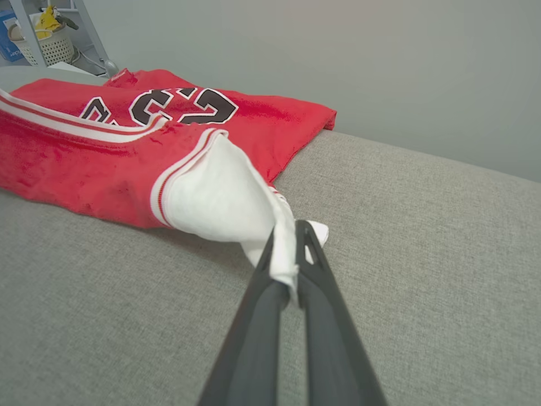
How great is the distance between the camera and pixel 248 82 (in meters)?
0.57

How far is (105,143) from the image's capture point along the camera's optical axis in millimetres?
247

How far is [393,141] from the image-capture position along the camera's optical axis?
19.78 inches

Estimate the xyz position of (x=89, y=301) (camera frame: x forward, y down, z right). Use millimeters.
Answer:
(188, 67, -122)

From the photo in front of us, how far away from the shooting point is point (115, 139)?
246mm

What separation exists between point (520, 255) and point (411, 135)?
0.32m

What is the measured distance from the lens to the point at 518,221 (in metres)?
0.23

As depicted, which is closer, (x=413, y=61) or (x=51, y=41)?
(x=413, y=61)

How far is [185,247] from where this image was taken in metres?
0.21

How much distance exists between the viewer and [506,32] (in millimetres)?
320

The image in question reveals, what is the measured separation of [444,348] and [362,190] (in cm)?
13.7

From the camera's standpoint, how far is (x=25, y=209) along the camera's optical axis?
0.24 metres

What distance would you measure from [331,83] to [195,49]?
0.978 ft

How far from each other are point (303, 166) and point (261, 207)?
0.517 feet

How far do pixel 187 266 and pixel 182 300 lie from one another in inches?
0.99

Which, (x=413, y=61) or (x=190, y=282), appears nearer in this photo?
(x=190, y=282)

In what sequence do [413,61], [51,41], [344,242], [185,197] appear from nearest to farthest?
[185,197], [344,242], [413,61], [51,41]

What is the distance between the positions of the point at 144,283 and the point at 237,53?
48.0 cm

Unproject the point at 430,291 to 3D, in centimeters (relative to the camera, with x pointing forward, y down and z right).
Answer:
(18.6, 6.2, 11.1)

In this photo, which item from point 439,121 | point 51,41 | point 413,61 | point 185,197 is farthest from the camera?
point 51,41

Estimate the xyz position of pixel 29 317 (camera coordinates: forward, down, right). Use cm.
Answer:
(18.4, 7.6, -16.1)

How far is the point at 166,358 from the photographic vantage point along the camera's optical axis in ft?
0.54

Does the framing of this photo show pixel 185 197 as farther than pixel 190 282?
No
